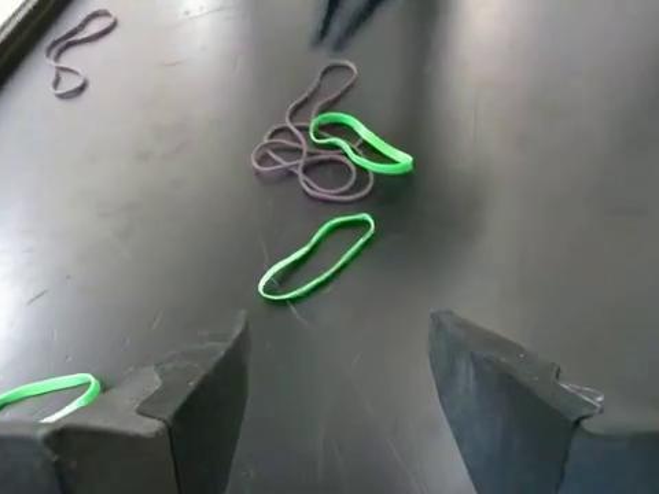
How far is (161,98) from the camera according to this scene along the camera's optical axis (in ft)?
1.15

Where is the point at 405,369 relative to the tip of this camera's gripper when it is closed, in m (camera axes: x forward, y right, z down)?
(0.115, 0.035, 0.041)

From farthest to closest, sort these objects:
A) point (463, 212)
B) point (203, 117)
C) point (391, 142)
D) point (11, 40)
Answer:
1. point (11, 40)
2. point (203, 117)
3. point (391, 142)
4. point (463, 212)

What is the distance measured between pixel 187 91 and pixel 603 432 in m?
0.36

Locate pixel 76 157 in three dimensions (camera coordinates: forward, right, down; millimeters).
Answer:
(326, -194, -69)

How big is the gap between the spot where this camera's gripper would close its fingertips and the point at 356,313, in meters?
0.13

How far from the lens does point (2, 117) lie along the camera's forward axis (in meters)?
0.36

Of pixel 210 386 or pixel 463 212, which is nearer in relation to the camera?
pixel 210 386

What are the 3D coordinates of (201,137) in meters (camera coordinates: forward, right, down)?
(0.322, -0.095, -0.080)

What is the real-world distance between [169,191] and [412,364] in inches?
7.65

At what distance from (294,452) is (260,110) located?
0.24 meters

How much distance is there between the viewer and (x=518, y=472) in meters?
0.07

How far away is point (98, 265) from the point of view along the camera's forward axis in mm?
274

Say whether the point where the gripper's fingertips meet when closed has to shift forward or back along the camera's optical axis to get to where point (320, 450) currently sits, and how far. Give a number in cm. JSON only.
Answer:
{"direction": "forward", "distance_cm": 9.9}

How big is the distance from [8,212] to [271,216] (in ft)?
0.65

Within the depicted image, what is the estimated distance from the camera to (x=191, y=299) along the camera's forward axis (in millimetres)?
255

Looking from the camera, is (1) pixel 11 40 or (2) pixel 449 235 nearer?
(2) pixel 449 235

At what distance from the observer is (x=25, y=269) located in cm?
27.8

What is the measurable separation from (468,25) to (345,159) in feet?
0.53

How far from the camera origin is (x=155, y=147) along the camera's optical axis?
1.057 ft

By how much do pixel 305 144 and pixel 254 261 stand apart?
3.64 inches

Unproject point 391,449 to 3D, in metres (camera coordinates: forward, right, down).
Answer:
(0.207, 0.029, 0.094)

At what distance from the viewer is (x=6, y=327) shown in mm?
258

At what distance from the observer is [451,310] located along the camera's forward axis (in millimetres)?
238

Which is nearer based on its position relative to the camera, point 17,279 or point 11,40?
point 17,279

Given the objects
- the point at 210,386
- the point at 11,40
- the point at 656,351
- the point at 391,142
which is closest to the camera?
the point at 210,386

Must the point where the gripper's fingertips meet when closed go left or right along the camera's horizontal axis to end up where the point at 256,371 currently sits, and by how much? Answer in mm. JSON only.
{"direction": "left", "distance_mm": 42}
